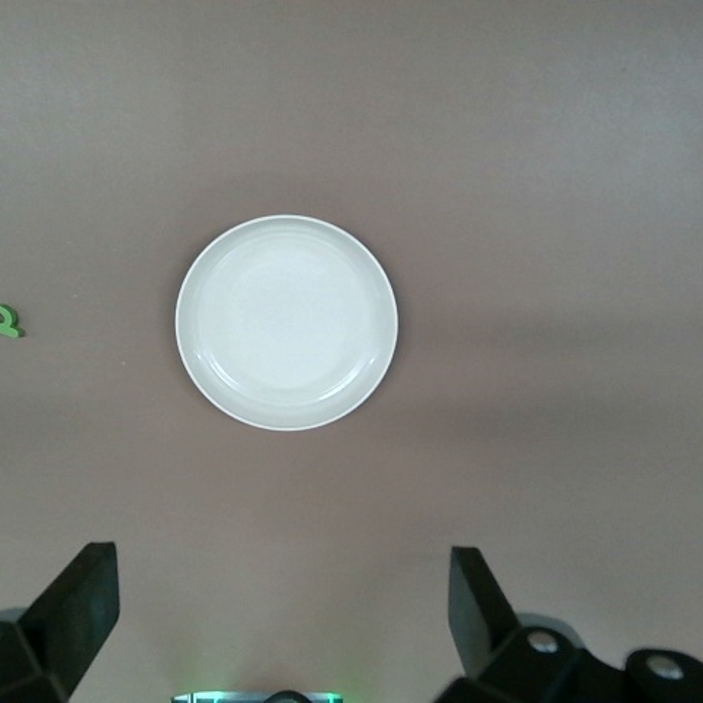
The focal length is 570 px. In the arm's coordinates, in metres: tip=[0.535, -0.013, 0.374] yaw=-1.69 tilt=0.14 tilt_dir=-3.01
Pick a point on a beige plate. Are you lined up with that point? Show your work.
Beige plate: pixel (284, 321)
Going straight down, the gripper lands at: (295, 318)
Error right in the image ≈ -0.011 m
Error up in the image ≈ -0.002 m
Image right, in the arm's axes = (cos(yaw), sin(yaw)) = (cos(-1.69), sin(-1.69)) = (-0.119, -0.993)
Image up, in the arm's axes = (-sin(yaw), cos(yaw)) = (0.993, -0.119)
Move = error right · image right + error up · image up = -0.011 · (-0.119, -0.993) + (-0.002) · (0.993, -0.119) = (-0.001, 0.011) m
New position = tip + move = (0.535, -0.013) + (-0.001, 0.011) = (0.534, -0.002) m
Length of the move = √((-0.001)² + 0.011²) = 0.011 m
Lined up (within 0.02 m)? 0.011 < 0.02, so yes
